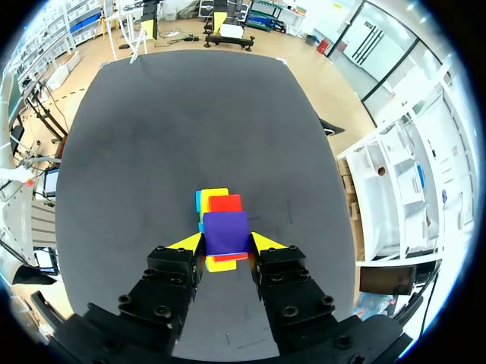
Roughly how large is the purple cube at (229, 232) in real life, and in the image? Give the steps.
Physical span ~ 3.3 cm
Edges: (204, 234), (249, 231)
Apparent span = sqrt((249 - 204)**2 + (234 - 231)**2) = 45 px
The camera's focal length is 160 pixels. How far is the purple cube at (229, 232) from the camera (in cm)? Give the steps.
Distance from the camera = focal length * physical span / apparent span = 160 * 3.3 / 45 = 11.7 cm
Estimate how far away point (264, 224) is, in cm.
26.4
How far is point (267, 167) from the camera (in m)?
0.30
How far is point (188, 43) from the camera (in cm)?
169.1
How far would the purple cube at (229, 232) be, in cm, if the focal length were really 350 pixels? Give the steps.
Distance from the camera = focal length * physical span / apparent span = 350 * 3.3 / 45 = 25.7 cm
